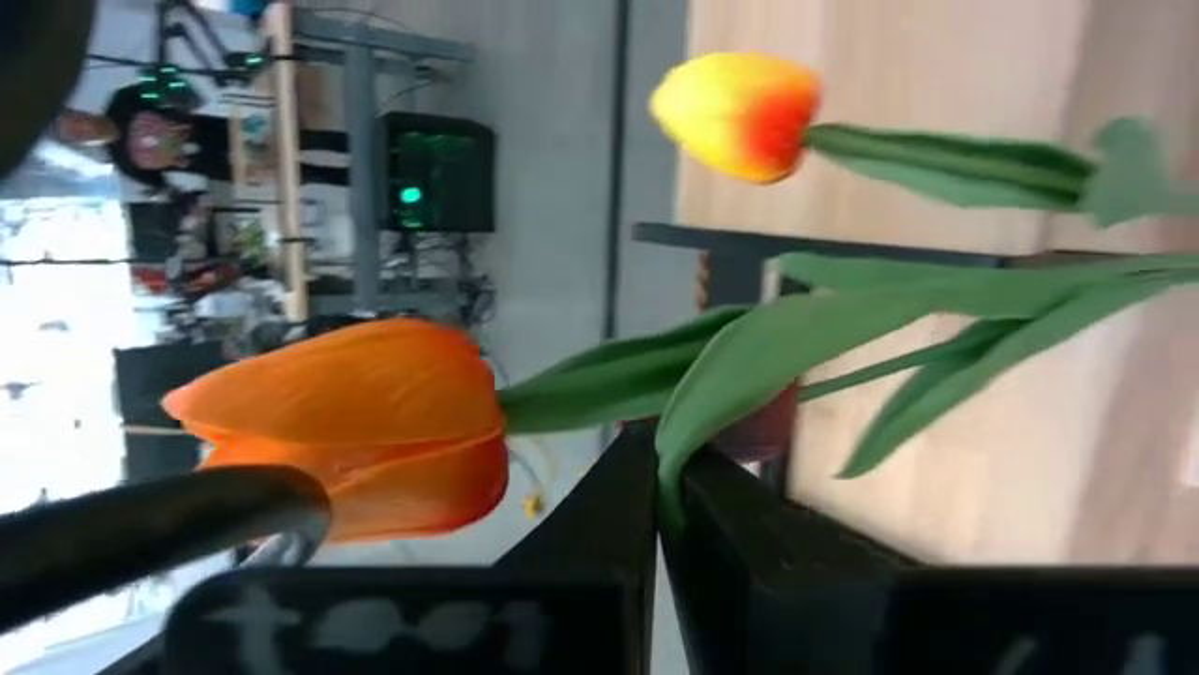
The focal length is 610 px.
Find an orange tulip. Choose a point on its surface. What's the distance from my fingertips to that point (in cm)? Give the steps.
Where the fingertips would meet: pixel (659, 449), depth ≈ 11.0 cm
Orange tulip: pixel (735, 102), depth ≈ 16.2 cm
Ahead = object depth − fingertip depth = 16.2 − 11.0 = 5.2 cm
Right of the fingertips ≈ 2.5 cm
Down from the fingertips ≈ -8.4 cm
Distance = √(ahead² + right² + down²) = √(5.2² + 2.5² + (-8.4)²) = 10.2 cm
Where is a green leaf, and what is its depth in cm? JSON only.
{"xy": [971, 171], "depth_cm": 15.9}
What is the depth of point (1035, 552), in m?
0.354
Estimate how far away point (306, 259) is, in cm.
263.3
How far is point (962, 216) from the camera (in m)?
0.232
